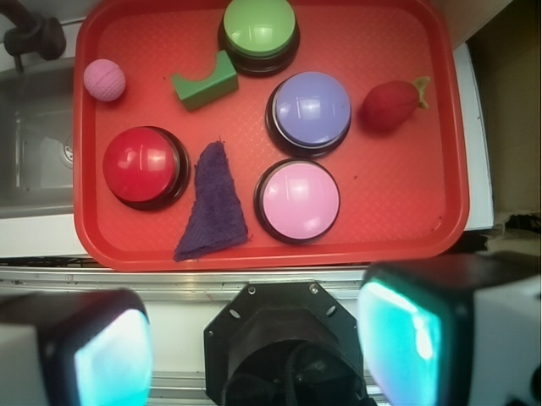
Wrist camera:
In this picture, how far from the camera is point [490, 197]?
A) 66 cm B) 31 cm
B
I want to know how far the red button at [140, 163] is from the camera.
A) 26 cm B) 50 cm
A
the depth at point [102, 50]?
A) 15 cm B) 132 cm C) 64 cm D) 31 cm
D
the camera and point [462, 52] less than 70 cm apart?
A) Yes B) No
A
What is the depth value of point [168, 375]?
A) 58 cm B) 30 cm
B
